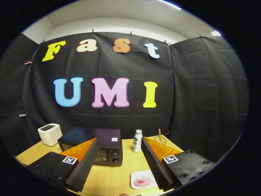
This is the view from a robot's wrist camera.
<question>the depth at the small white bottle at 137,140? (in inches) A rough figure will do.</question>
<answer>20 in</answer>
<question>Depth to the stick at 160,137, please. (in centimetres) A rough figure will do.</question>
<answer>58 cm</answer>
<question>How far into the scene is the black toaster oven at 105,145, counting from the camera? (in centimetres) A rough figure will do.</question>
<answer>33 cm</answer>
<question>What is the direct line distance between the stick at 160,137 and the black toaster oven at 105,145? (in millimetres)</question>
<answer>434 mm</answer>
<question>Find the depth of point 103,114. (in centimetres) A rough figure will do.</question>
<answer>81 cm</answer>
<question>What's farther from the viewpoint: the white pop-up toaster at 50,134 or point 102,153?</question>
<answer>the white pop-up toaster at 50,134</answer>
